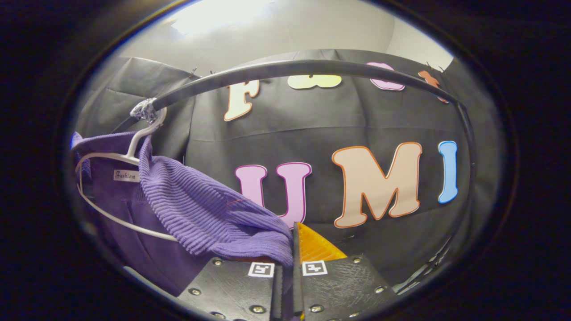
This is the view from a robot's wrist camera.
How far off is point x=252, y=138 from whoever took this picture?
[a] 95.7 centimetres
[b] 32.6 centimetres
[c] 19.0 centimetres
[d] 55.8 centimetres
d
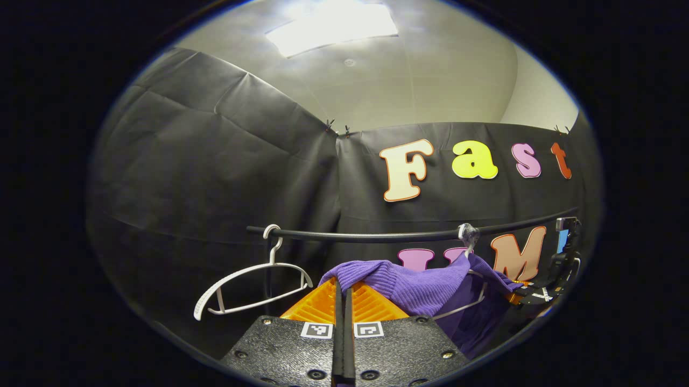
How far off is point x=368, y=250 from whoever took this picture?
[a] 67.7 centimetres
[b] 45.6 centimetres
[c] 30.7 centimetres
a
